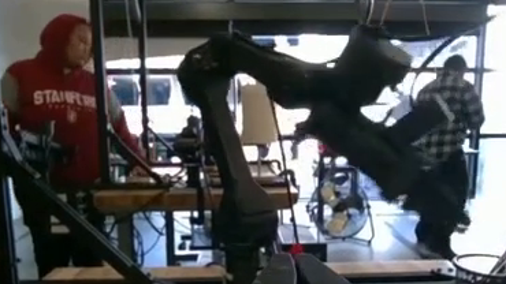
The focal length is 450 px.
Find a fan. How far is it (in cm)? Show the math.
Location: (341, 198)
Edges: (311, 202), (367, 202)
Span in pixels = 367 - 311 = 56 px
True span ≈ 50.6 cm
Distance from the camera = focal length × true span / span in pixels = 450 × 50.6 / 56 = 406.6 cm
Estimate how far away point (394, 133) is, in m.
0.48
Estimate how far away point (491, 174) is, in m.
4.28
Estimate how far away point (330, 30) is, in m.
4.26
